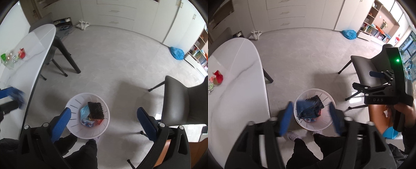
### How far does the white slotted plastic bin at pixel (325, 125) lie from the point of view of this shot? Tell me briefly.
Close to 437mm.

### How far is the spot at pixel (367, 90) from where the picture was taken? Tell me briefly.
138mm from the camera.

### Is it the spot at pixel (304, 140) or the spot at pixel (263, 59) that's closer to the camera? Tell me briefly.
The closer one is the spot at pixel (304, 140).

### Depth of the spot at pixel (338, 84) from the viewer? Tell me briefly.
1138mm.

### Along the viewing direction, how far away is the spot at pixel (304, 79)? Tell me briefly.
It's roughly 1104mm from the lens.

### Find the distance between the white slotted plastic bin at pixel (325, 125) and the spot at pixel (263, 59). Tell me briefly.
Close to 1354mm.

